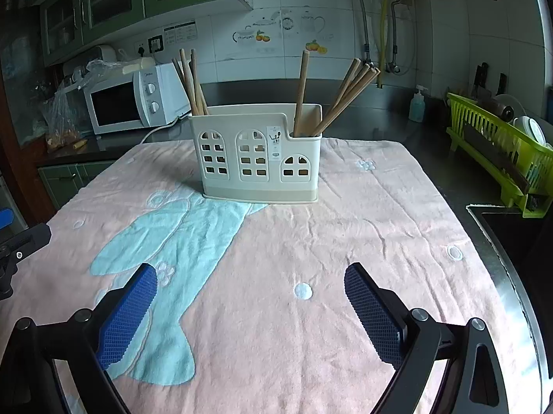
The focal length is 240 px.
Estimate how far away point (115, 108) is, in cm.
87.1
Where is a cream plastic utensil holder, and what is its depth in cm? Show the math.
Pixel: (250, 157)
Edge pixels: (196, 153), (319, 153)
Span in the image = 319 - 196 = 123 px
True span ~ 18.8 cm
Depth = focal length * true span / span in the image = 240 * 18.8 / 123 = 36.7 cm
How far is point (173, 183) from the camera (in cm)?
46.7
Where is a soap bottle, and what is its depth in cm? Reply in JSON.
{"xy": [416, 112], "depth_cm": 79.8}
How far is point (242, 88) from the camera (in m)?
1.071
